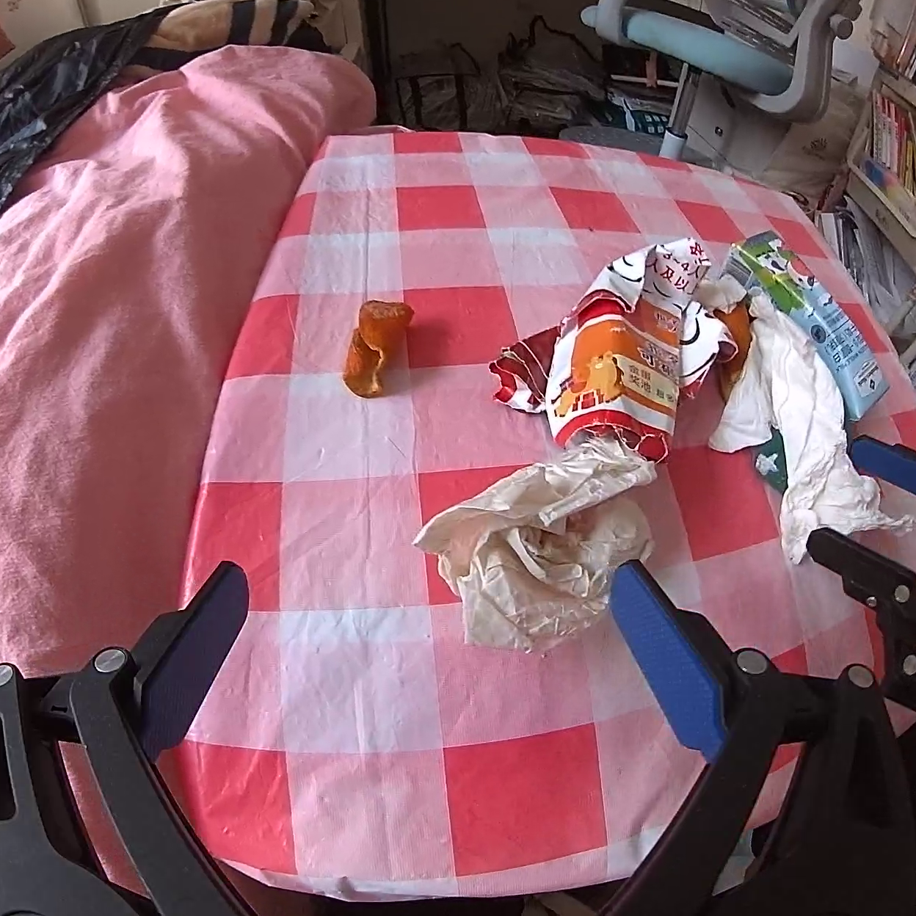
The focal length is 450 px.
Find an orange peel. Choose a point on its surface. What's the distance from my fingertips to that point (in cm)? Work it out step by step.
Where the fingertips would meet: at (426, 557), depth: about 13.1 cm
Orange peel: at (376, 337), depth: about 19.2 cm
Ahead = object depth - fingertip depth = 19.2 - 13.1 = 6.1 cm
Right of the fingertips: about -2.2 cm
Down from the fingertips: about -7.9 cm
Total distance = sqrt(ahead^2 + right^2 + down^2) = sqrt(6.1^2 + (-2.2)^2 + (-7.9)^2) = 10.2 cm
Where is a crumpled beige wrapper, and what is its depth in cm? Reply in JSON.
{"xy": [533, 550], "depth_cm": 13.2}
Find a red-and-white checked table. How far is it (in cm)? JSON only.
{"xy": [372, 711], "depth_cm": 13.5}
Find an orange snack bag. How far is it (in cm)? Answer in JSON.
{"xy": [622, 359], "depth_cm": 16.7}
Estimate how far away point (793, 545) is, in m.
0.154
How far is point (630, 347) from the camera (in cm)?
17.2
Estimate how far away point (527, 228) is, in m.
0.258
